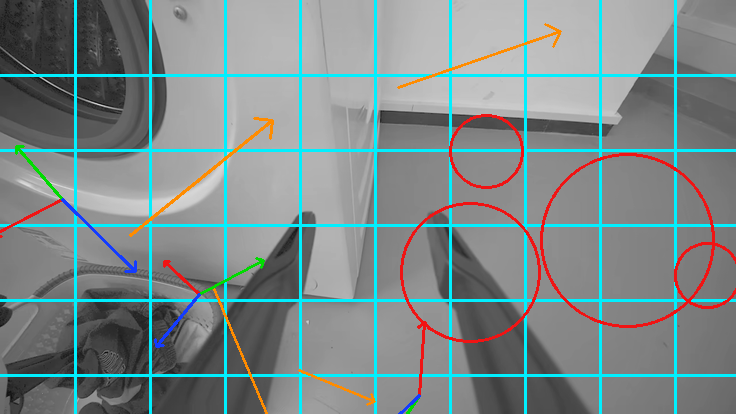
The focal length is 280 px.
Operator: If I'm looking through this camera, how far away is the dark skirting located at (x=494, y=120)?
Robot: Around 0.827 meters.
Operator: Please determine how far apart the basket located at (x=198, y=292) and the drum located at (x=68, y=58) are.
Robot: That's roughly 0.435 meters.
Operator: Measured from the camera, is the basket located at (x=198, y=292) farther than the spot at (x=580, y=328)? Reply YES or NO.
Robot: NO.
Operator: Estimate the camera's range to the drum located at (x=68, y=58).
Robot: Around 0.428 meters.
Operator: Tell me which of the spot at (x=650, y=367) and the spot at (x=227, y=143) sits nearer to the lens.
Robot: The spot at (x=227, y=143), it seems.
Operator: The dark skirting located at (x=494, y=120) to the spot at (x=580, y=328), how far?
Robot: The distance is about 0.579 meters.
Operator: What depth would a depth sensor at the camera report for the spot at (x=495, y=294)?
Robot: Roughly 0.076 meters from the viewpoint.
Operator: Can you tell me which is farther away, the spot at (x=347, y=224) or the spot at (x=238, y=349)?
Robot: My answer is the spot at (x=347, y=224).
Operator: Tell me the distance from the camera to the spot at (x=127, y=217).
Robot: Estimated at 0.373 meters.
